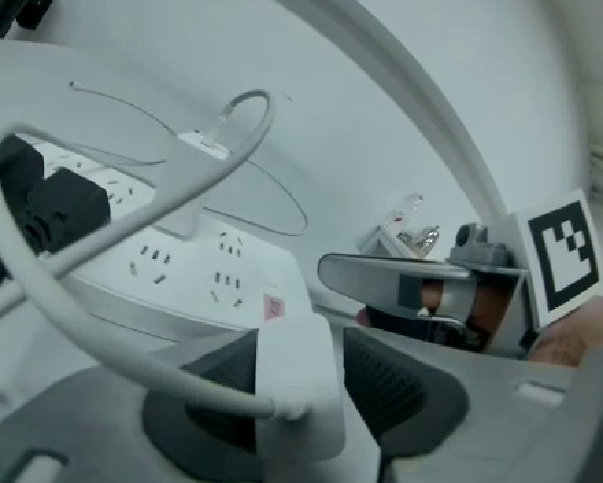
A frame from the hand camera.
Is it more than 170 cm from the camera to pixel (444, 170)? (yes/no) No
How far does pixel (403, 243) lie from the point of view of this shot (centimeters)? 128.7 cm
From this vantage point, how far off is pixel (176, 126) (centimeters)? 33.8 cm
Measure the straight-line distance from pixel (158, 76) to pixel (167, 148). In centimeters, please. 95.7 cm
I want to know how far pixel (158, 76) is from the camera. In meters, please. 0.724 m
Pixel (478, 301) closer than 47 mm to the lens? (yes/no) No
